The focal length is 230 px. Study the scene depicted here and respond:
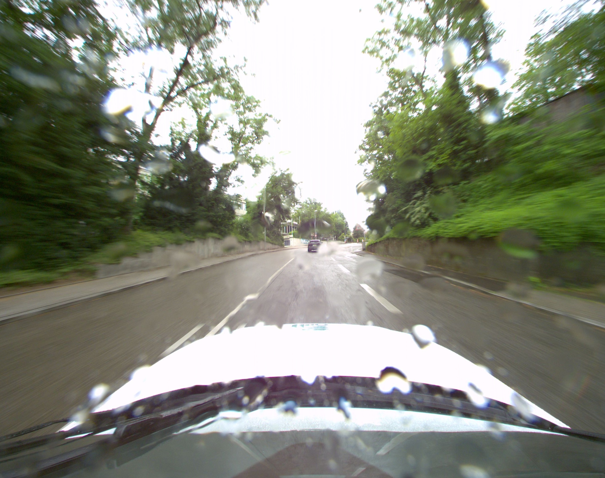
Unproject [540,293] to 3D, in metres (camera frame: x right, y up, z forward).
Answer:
(5.87, -1.40, 5.69)

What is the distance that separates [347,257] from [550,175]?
12.9m

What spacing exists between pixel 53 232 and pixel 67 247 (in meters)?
1.31

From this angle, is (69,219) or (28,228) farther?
(69,219)

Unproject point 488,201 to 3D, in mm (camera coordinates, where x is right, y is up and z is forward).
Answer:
(7778, 1535, 9681)

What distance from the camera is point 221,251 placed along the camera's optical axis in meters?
20.9

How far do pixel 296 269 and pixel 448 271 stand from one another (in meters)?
6.93

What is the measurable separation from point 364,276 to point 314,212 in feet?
211

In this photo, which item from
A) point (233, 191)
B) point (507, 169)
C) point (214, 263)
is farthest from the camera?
point (233, 191)

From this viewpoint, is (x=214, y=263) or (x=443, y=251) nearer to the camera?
(x=443, y=251)

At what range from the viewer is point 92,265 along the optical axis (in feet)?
28.8

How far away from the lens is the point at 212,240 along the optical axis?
19.0 metres

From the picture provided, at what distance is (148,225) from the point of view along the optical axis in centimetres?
1437

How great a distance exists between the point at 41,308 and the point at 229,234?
1825 centimetres

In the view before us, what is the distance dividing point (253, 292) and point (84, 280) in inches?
264

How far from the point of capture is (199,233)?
668 inches

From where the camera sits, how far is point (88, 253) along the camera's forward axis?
29.6ft

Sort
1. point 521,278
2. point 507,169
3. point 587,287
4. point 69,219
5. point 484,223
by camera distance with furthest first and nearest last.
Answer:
point 507,169 > point 69,219 > point 484,223 > point 521,278 > point 587,287

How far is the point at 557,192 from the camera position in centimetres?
712

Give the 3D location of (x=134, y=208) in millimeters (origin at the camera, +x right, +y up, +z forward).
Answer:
(-7987, 1348, 10501)

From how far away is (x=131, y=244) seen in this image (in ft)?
36.0

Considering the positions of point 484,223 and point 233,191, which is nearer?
point 484,223

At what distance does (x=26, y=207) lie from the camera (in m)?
6.96
